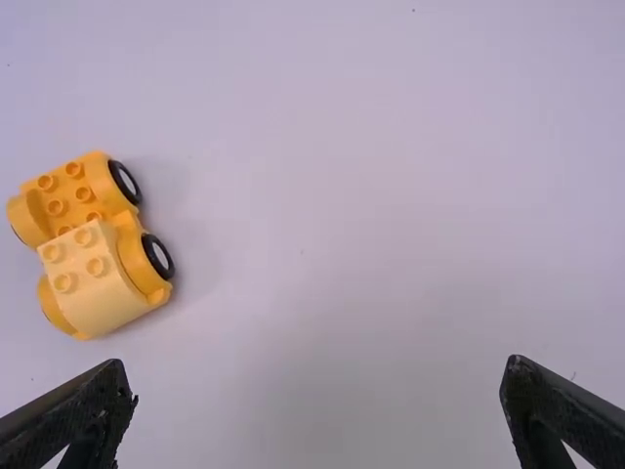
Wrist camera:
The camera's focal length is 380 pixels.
Sideways adjustment for the pale yellow block located at (99, 282)?

left: 101 millimeters

How far in front of the end effector tip, along its axis, is the pale yellow block located at (99, 282)?

about 80 millimeters

